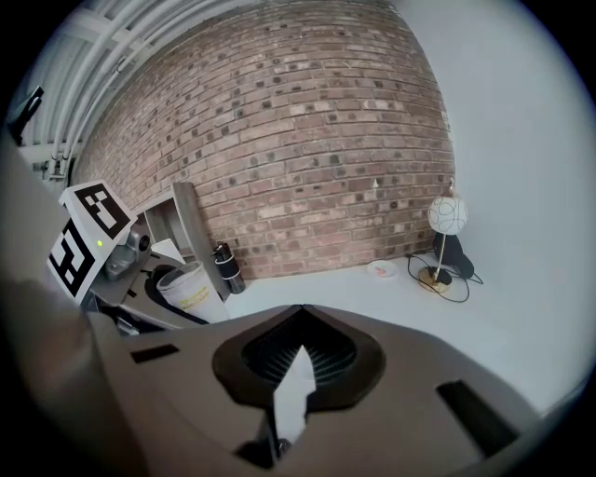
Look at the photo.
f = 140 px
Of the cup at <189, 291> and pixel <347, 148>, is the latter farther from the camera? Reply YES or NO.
YES
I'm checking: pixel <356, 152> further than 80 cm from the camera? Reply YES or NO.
NO
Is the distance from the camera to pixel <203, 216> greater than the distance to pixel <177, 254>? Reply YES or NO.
YES
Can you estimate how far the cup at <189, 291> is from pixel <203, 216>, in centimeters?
67
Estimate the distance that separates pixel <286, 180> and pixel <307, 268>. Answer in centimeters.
43
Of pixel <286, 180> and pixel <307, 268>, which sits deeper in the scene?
pixel <307, 268>
